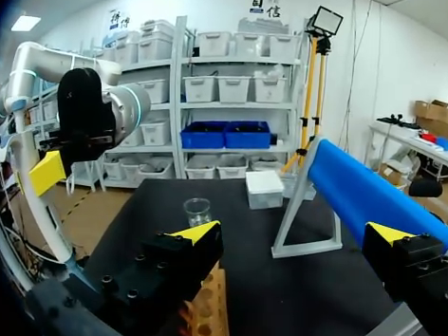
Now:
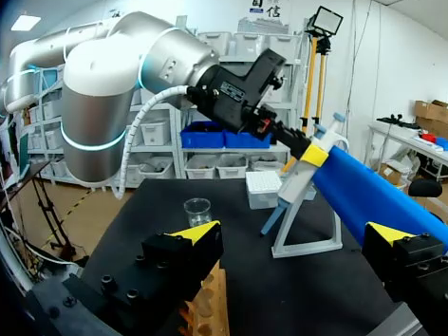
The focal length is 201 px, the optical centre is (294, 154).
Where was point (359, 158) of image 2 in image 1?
[359, 158]
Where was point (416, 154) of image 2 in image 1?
[416, 154]
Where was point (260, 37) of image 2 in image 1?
[260, 37]
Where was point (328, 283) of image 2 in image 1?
[328, 283]
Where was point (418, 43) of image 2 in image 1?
[418, 43]
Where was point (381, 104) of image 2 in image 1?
[381, 104]
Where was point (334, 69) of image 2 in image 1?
[334, 69]
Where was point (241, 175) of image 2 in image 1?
[241, 175]
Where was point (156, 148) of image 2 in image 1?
[156, 148]
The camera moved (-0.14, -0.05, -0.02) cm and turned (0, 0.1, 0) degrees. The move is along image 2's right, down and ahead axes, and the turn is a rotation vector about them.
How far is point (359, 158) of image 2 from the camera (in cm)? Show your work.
Same point in image 1: (359, 158)
Lens distortion: small
Without the rotation = (359, 158) rotated by (0, -0.1, 0) degrees = (359, 158)
Parallax in x = 359 - 359 = 0 px, too small to triangulate
Depth ≈ 288.1 cm
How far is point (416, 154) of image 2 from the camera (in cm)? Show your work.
Same point in image 1: (416, 154)
Lens distortion: too large to triangulate
Depth ≈ 277.6 cm
